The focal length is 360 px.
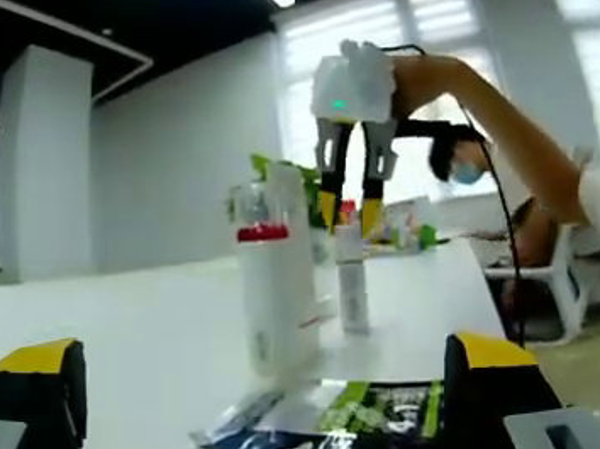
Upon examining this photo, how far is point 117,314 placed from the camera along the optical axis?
54.1 centimetres

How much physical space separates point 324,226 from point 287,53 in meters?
2.189

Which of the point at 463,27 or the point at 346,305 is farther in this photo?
the point at 463,27

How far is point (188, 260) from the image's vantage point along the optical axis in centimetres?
309.6

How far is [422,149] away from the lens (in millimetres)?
2397

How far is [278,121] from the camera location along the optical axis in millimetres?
2757

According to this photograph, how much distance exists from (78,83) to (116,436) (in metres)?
3.358

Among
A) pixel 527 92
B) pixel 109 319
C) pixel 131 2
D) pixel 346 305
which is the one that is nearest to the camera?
pixel 346 305

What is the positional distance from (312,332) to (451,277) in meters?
0.380

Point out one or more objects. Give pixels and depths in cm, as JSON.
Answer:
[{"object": "red-collared bottle", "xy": [260, 243], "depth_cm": 29.0}, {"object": "small bottle", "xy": [353, 285], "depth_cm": 39.5}, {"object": "tall white box", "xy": [285, 285], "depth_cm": 29.8}]

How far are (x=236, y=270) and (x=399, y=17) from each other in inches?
93.52

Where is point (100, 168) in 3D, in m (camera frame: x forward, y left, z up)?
(3.659, 2.290, 0.603)

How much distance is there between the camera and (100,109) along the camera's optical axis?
12.130 feet

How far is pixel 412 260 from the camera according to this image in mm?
929

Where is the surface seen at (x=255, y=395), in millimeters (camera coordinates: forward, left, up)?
(249, 30, -130)

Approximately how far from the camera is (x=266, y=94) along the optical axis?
2.801 m

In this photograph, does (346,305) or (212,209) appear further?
(212,209)

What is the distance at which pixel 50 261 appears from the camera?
2.318 meters
